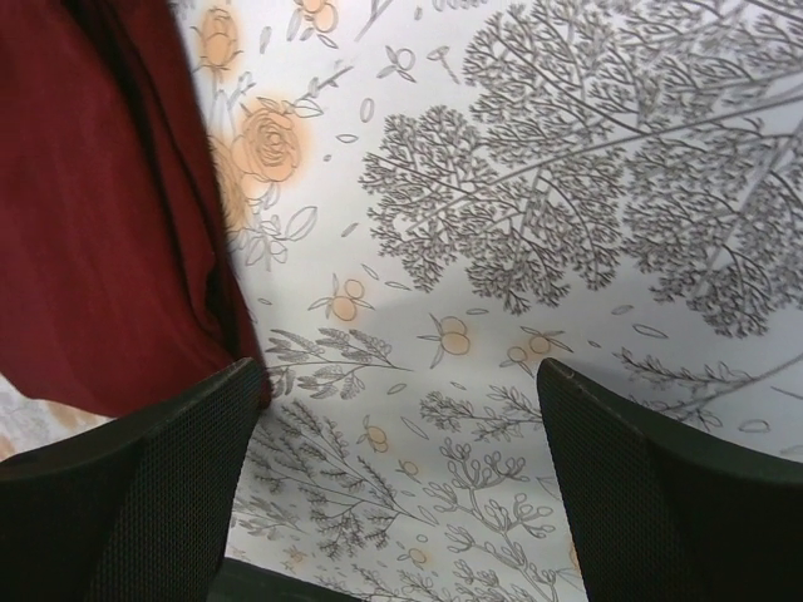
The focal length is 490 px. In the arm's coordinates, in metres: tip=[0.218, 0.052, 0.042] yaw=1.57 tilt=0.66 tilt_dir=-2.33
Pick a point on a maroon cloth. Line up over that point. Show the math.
Maroon cloth: at (123, 310)
Where the gripper would land: (443, 326)
Offset right in the picture ≈ -0.144 m
Offset up in the picture ≈ -0.015 m, ignoring height (the point only appears above the landing spot because of the viewpoint)
Picture right, in the arm's axes = (cos(yaw), sin(yaw)) = (cos(1.57), sin(1.57)) = (0.001, 1.000)
Picture up, in the arm's axes = (-sin(yaw), cos(yaw)) = (-1.000, 0.001)
Move = offset right × picture right + offset up × picture up = -0.144 × (0.001, 1.000) + (-0.015) × (-1.000, 0.001) = (0.015, -0.144) m
New position = tip + move = (0.218, 0.052) + (0.015, -0.144) = (0.233, -0.092) m
Distance to move = √(0.015² + (-0.144)²) = 0.145 m
Already lined up (within 0.02 m)? 0.145 ≥ 0.02, so no
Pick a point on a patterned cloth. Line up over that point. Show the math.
Patterned cloth: at (474, 188)
Where the gripper would land: (443, 326)
Offset right in the picture ≈ 0.009 m
Offset up in the picture ≈ 0.050 m
Picture right, in the arm's axes = (cos(yaw), sin(yaw)) = (cos(1.57), sin(1.57)) = (0.001, 1.000)
Picture up, in the arm's axes = (-sin(yaw), cos(yaw)) = (-1.000, 0.001)
Move = offset right × picture right + offset up × picture up = 0.009 × (0.001, 1.000) + 0.050 × (-1.000, 0.001) = (-0.050, 0.009) m
New position = tip + move = (0.218, 0.052) + (-0.050, 0.009) = (0.168, 0.061) m
Distance to move = √((-0.050)² + 0.009²) = 0.051 m
Already lined up (within 0.02 m)? 0.051 ≥ 0.02, so no
